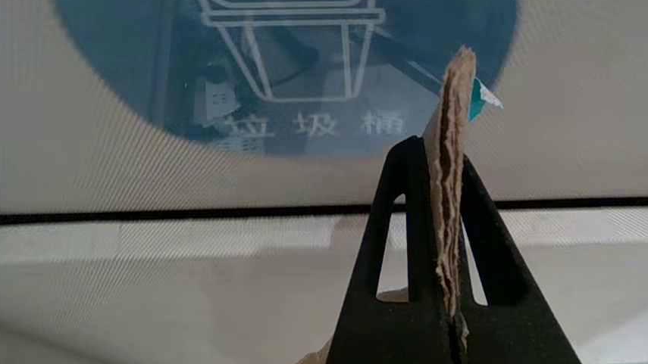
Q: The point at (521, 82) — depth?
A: 0.14 m
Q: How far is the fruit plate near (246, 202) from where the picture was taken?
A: fruit plate not visible
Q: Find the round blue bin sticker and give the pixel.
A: (140, 26)
